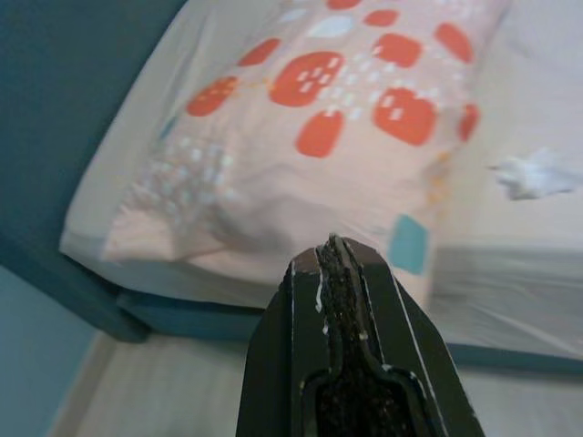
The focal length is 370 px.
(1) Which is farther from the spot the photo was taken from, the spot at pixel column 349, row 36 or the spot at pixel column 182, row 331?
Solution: the spot at pixel column 182, row 331
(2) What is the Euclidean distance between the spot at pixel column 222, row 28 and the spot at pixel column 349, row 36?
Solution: 53.3 cm
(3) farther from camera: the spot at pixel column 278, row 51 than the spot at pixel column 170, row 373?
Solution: nope
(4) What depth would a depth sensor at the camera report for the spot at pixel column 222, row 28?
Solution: 86.3 cm
